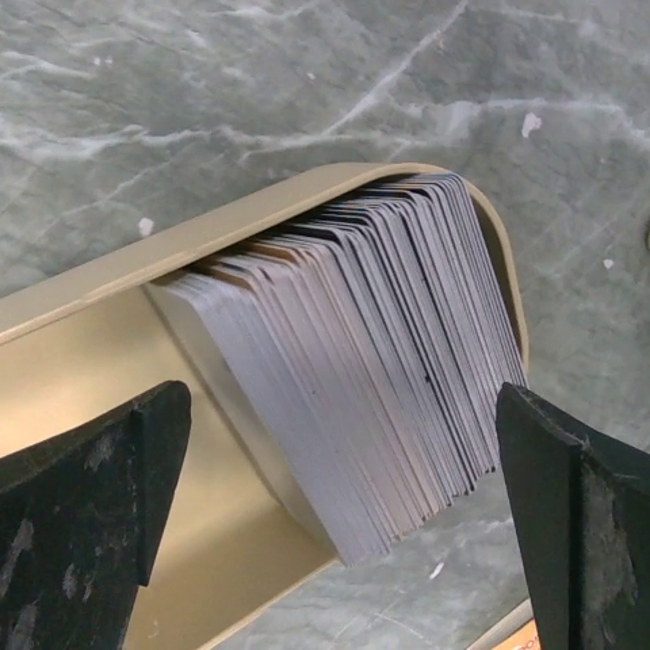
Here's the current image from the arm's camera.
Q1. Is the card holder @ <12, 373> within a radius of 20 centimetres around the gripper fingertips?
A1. Yes

